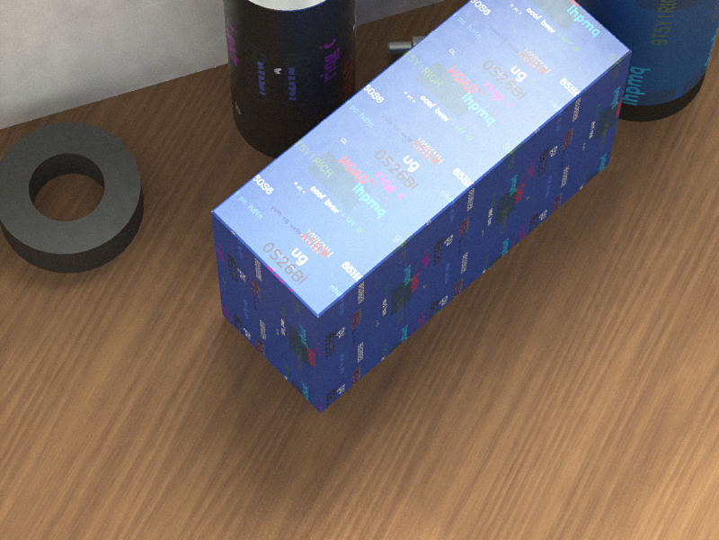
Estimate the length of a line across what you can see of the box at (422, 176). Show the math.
Actual size ~ 19.5 cm
Endpoints: (241, 333), (600, 23)
Size in pixels = sqrt((600 - 241)**2 + (333 - 23)**2) = 474 px
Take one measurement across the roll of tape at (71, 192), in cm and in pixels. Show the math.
Actual size ~ 6.5 cm
Endpoints: (71, 121), (71, 272)
Size in pixels = 272 - 121 = 151 px
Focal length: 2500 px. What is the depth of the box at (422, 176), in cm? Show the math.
Distance = focal length * actual size / size in pixels = 2500 * 19.5 / 474 = 102.8 cm
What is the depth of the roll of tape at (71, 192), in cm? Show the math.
Distance = focal length * actual size / size in pixels = 2500 * 6.5 / 151 = 107.6 cm
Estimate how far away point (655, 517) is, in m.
1.011
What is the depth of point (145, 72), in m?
1.082
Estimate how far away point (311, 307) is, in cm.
94.1
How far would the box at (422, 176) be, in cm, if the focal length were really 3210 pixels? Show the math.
Distance = focal length * actual size / size in pixels = 3210 * 19.5 / 474 = 132.1 cm
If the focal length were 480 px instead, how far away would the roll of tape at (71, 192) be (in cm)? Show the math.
Distance = focal length * actual size / size in pixels = 480 * 6.5 / 151 = 20.7 cm
